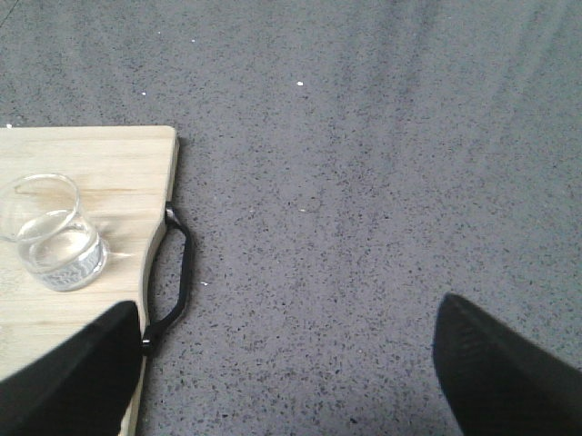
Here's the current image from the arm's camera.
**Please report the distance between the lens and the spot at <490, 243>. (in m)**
0.333 meters

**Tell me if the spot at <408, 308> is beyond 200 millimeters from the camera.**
Yep

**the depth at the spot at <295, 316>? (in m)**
0.293 meters

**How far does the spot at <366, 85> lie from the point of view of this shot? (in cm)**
45.1 centimeters

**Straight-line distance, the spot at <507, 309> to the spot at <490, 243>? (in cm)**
5.3 centimeters

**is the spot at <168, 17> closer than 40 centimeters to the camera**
Nope

